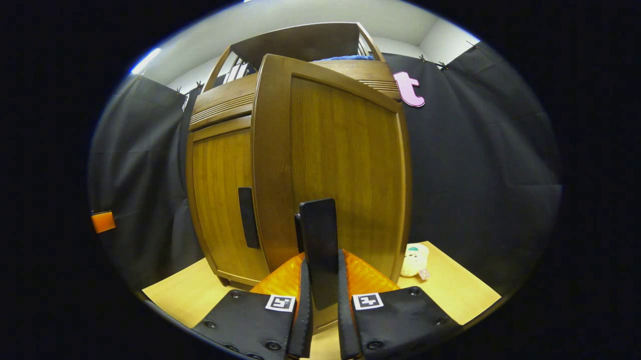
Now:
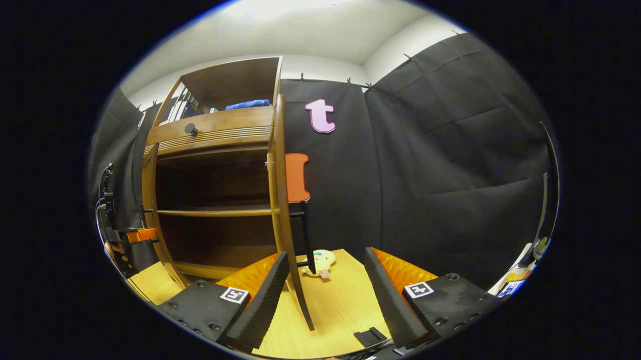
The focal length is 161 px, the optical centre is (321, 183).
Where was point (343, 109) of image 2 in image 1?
[427, 84]
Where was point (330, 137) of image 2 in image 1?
[421, 112]
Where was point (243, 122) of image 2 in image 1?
[351, 73]
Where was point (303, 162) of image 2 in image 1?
hidden
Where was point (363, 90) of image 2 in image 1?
[439, 68]
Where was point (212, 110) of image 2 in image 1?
hidden
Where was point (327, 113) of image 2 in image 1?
[414, 86]
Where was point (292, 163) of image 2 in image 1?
hidden
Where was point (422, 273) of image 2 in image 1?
on the gripper
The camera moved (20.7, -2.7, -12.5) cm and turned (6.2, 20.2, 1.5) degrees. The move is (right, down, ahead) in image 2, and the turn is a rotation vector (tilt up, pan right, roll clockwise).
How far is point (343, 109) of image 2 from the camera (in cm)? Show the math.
Match in image 1: (427, 84)
Lens distortion: too large to triangulate
Estimated depth ≈ 101.4 cm
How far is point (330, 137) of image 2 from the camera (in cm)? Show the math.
Match in image 1: (421, 112)
Lens distortion: too large to triangulate
Estimated depth ≈ 97.1 cm
